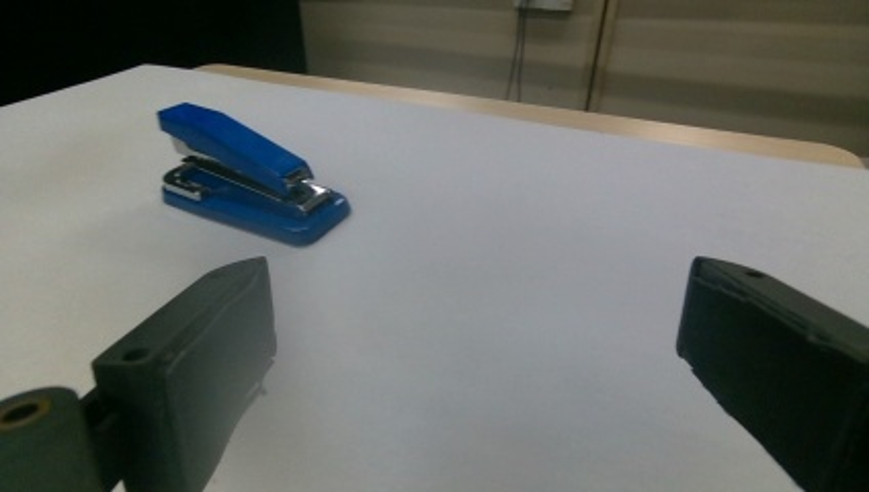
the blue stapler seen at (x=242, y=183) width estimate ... 2 in.
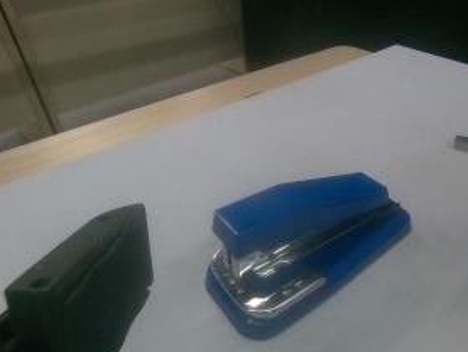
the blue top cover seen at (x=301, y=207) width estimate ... 1 in.
